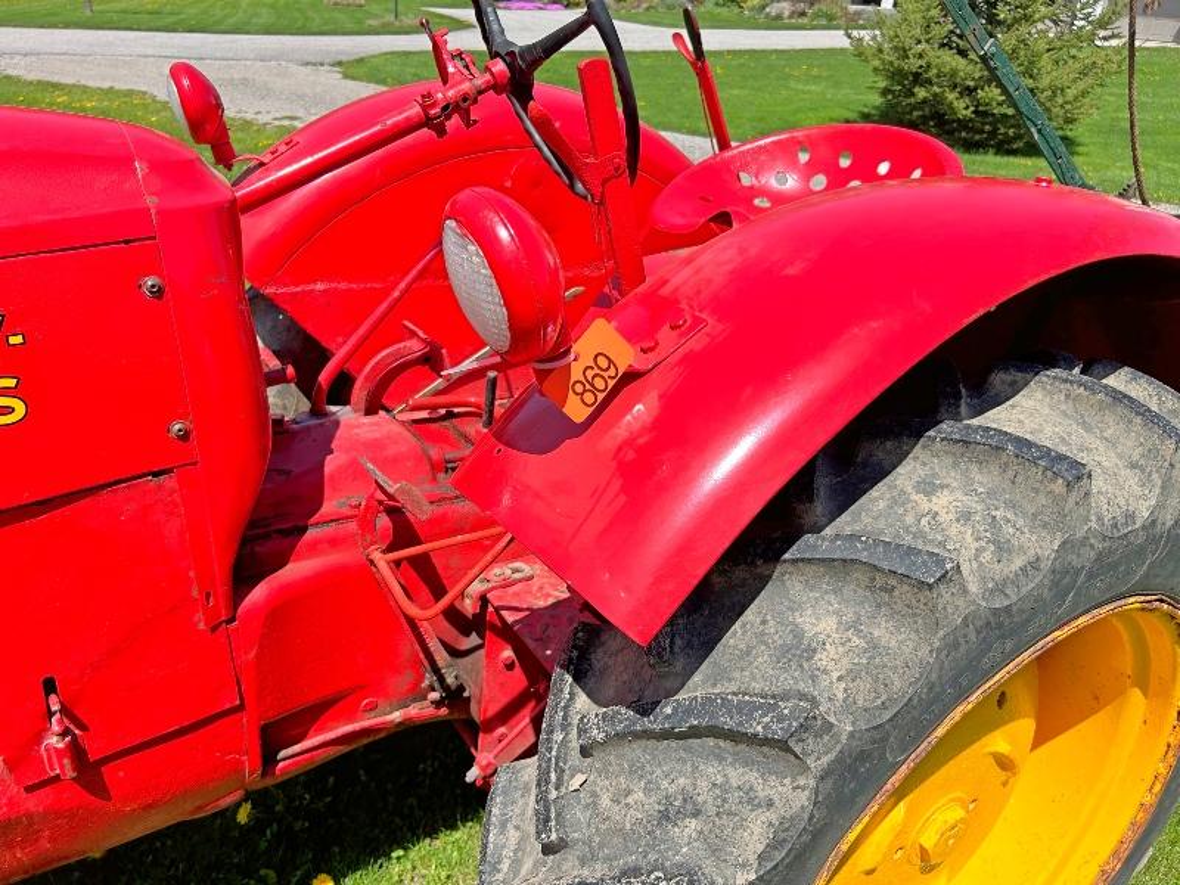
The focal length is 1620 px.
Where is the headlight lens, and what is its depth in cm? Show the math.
Position in the image: (475, 286)
Edges: (447, 219), (503, 351)
Size in pixels = sqrt((503 - 447)^2 + (351 - 219)^2) = 143 px
Real size: about 14.3 cm
Distance = focal length * real size / size in pixels = 1620 * 14.3 / 143 = 162.0 cm
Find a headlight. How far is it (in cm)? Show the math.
Position in the image: (505, 275)
Edges: (466, 189), (543, 359)
Size in pixels = sqrt((543 - 466)^2 + (359 - 189)^2) = 187 px
Real size: about 18.2 cm
Distance = focal length * real size / size in pixels = 1620 * 18.2 / 187 = 157.7 cm
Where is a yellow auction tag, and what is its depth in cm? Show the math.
Position in the image: (589, 370)
Edges: (561, 409), (618, 334)
Size in pixels = sqrt((618 - 561)^2 + (409 - 334)^2) = 94 px
Real size: about 9.6 cm
Distance = focal length * real size / size in pixels = 1620 * 9.6 / 94 = 165.4 cm
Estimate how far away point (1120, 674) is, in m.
2.041
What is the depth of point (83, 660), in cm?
174.2
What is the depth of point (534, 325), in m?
1.585
